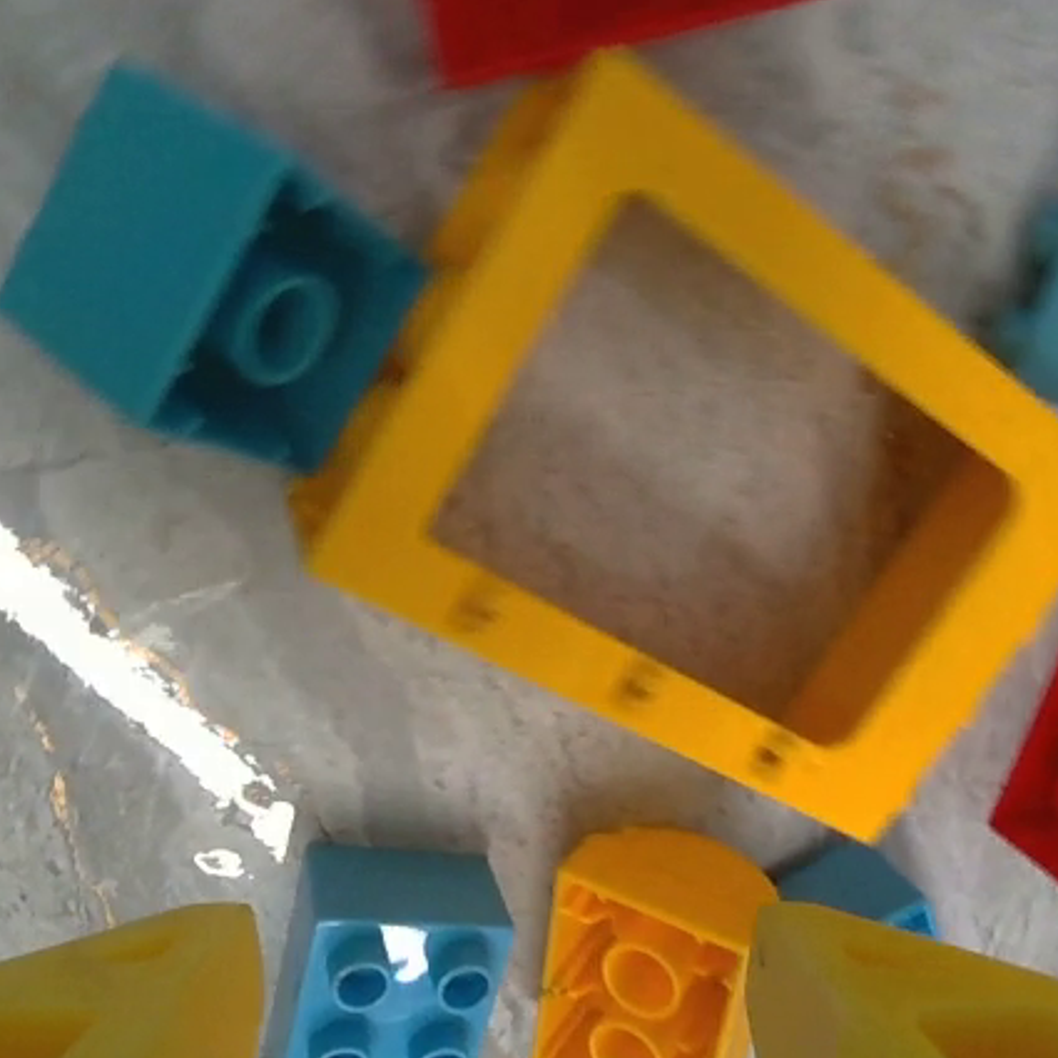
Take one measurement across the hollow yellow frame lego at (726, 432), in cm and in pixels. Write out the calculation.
Real size ≈ 6.3 cm
Endpoints: (538, 682), (862, 252)
Apparent size = √((862 - 538)² + (682 - 252)²) = 538 px
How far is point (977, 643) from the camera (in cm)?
13.7
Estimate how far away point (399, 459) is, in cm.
10.7
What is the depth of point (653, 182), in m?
0.104
